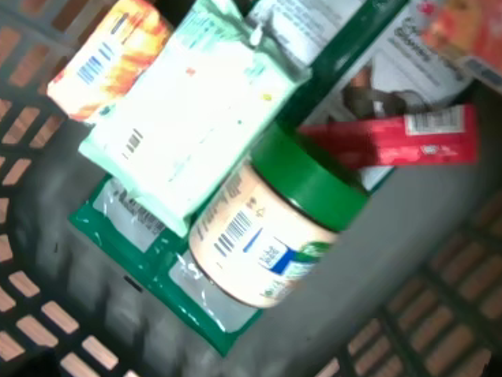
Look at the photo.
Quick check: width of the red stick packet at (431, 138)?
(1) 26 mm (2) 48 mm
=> (1)
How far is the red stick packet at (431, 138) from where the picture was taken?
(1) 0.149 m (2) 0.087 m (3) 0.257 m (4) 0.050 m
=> (3)
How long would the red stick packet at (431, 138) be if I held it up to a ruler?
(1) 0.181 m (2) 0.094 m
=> (2)
